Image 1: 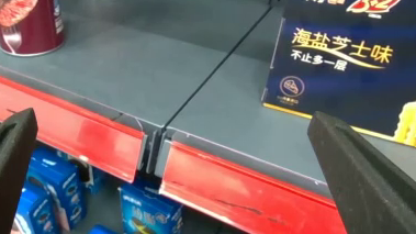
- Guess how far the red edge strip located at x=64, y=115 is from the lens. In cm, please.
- 29.0 cm
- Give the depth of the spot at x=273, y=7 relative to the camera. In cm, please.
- 49.2 cm
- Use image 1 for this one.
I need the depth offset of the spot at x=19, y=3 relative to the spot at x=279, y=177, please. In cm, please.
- 4.8 cm
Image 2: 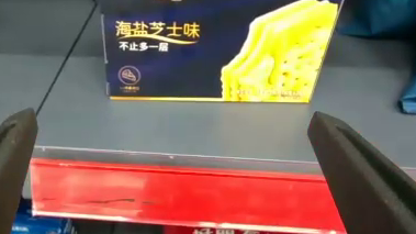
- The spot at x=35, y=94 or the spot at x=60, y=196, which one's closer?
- The spot at x=60, y=196
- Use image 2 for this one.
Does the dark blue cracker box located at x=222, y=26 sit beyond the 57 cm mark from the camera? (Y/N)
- N
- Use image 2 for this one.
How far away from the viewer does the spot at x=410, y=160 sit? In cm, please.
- 27.1 cm
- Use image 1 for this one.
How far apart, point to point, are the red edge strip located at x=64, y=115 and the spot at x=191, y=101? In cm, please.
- 10.8 cm
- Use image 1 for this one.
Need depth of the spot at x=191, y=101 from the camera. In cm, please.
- 30.2 cm
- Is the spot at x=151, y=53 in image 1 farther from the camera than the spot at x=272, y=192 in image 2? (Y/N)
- Y
